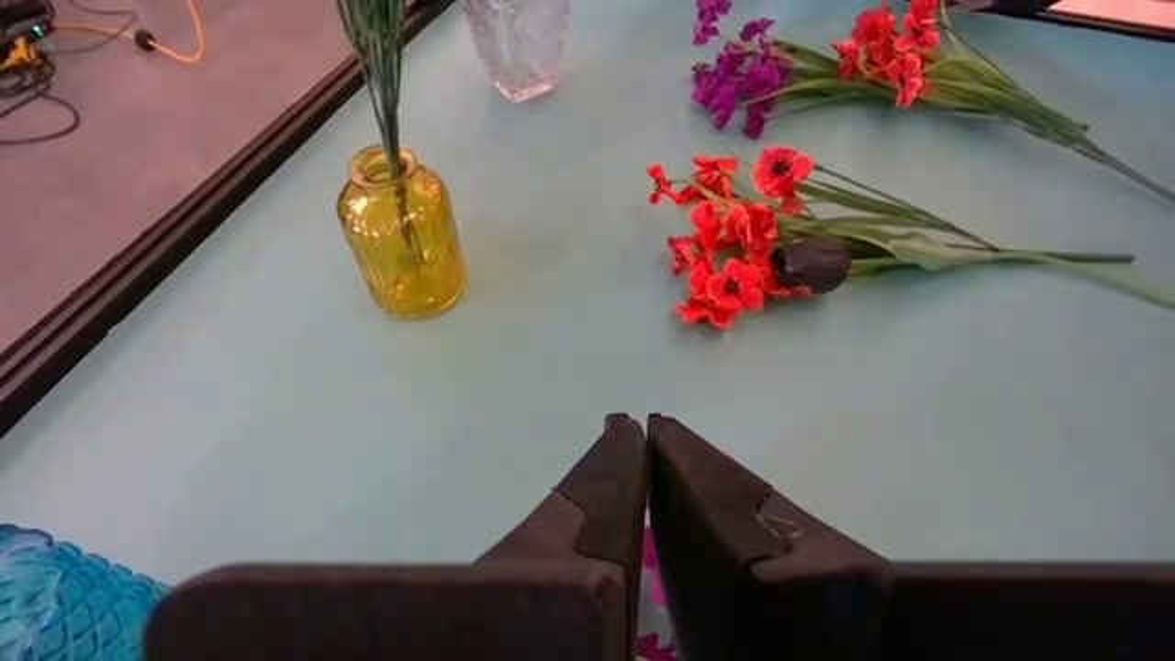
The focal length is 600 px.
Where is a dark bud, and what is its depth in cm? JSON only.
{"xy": [810, 263], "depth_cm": 35.6}
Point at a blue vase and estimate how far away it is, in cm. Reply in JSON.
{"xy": [76, 599], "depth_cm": 17.9}
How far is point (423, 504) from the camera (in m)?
0.305
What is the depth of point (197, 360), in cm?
35.3
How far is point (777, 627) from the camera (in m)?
0.050
